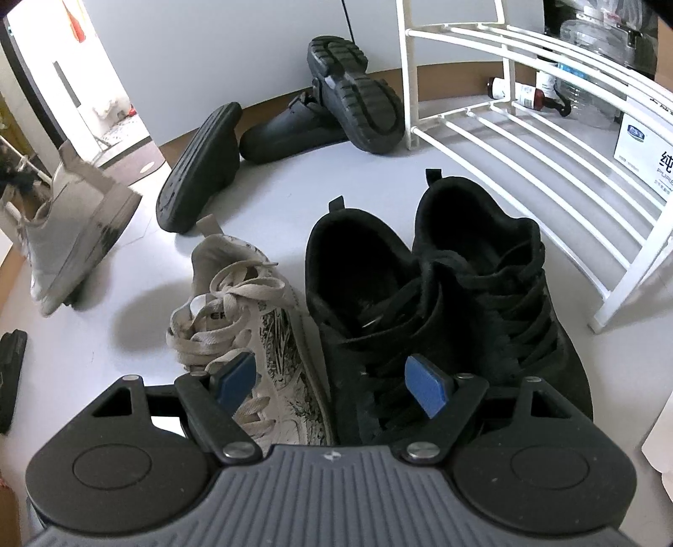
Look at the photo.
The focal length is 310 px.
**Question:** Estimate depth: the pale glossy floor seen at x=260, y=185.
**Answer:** From where the picture was taken, the pale glossy floor seen at x=260, y=185 is about 52.6 centimeters away.

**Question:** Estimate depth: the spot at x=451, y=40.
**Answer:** From where the picture was taken, the spot at x=451, y=40 is about 26.7 centimeters away.

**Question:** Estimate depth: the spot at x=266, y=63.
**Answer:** From where the picture was taken, the spot at x=266, y=63 is about 49.4 centimeters away.

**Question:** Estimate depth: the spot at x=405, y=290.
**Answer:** From where the picture was taken, the spot at x=405, y=290 is about 20.5 centimeters away.

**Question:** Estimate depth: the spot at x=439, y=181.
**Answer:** From where the picture was taken, the spot at x=439, y=181 is about 25.8 centimeters away.

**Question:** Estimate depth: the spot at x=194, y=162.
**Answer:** From where the picture was taken, the spot at x=194, y=162 is about 46.7 centimeters away.

